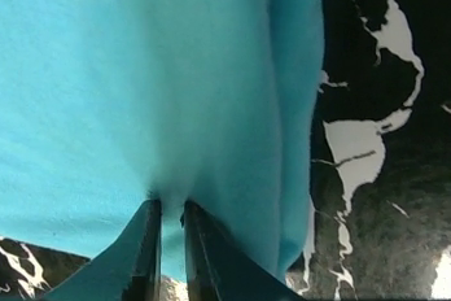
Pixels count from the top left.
Q1. am i left of the turquoise cloth at (77, 13)
A1. No

Q2. fingertips to the turquoise cloth at (77, 13), forward component along the gripper's pointing direction only?
A2. 20 millimeters

